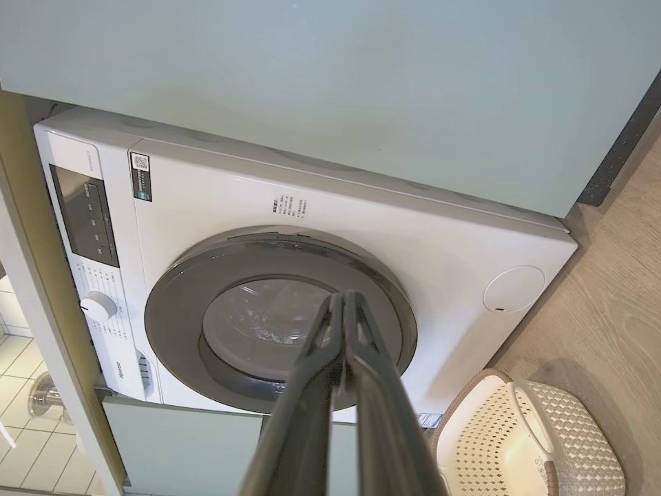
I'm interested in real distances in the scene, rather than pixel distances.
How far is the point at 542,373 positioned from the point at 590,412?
0.116 m

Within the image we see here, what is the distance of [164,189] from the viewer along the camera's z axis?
462 mm

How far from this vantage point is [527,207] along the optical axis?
0.501m

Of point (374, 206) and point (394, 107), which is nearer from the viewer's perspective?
point (394, 107)

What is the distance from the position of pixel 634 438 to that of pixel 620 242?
0.283 meters

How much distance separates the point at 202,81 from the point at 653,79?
578mm

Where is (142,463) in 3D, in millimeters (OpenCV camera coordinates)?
(-521, 599, 923)

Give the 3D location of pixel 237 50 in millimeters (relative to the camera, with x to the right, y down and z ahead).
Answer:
(-106, -224, 379)

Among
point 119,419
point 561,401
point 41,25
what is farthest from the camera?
point 119,419

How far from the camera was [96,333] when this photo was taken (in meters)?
0.637

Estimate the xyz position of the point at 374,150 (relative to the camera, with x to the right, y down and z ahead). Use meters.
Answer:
(0.060, -0.131, 0.448)

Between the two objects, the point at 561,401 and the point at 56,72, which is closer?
the point at 56,72

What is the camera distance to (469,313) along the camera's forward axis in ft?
2.049

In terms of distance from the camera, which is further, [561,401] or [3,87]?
[561,401]

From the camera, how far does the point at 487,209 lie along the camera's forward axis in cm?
52.1

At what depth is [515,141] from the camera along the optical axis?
0.446 meters

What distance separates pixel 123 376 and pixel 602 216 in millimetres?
958

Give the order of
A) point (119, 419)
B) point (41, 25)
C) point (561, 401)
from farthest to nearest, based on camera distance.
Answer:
point (119, 419)
point (561, 401)
point (41, 25)

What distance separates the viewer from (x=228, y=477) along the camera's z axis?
992mm

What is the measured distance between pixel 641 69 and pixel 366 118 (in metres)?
0.361

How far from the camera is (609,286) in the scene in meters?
0.503

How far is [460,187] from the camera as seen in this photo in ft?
1.578

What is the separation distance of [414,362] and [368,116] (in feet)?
1.691
